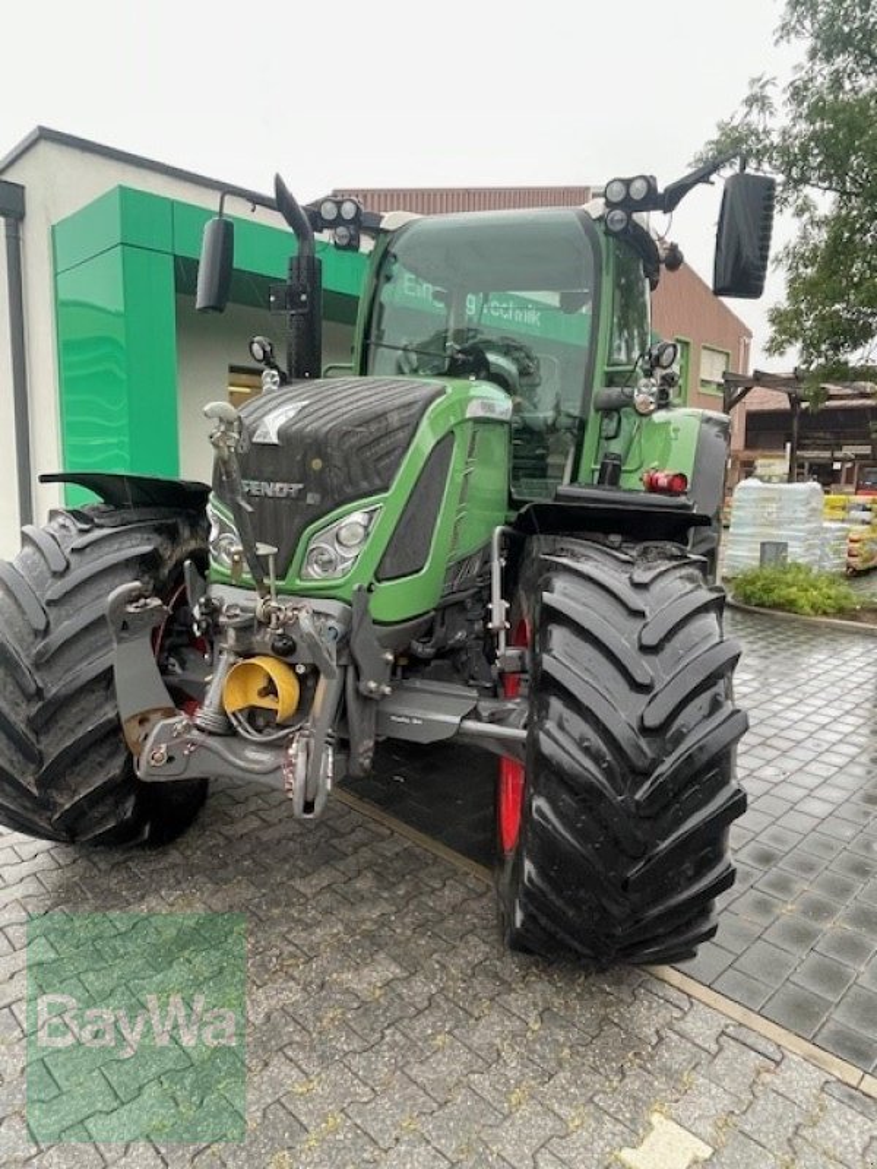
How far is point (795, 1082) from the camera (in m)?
2.164
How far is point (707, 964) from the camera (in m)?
2.666
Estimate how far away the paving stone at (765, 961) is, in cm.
268.2
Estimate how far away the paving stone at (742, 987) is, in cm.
254.5
